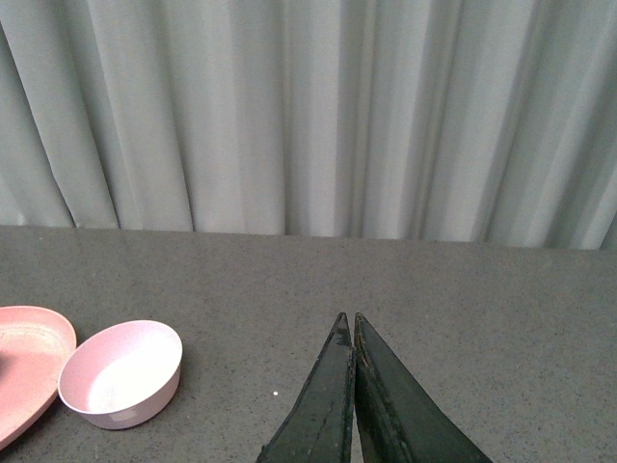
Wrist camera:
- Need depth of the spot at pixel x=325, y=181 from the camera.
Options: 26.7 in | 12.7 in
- 26.7 in
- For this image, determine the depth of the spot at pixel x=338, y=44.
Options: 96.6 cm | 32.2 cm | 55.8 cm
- 55.8 cm
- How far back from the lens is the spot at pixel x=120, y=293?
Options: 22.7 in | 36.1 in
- 22.7 in
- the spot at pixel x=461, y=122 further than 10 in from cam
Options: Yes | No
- Yes
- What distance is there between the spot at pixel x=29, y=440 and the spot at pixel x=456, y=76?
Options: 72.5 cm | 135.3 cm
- 72.5 cm
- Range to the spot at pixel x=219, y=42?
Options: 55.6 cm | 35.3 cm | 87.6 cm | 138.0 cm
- 55.6 cm
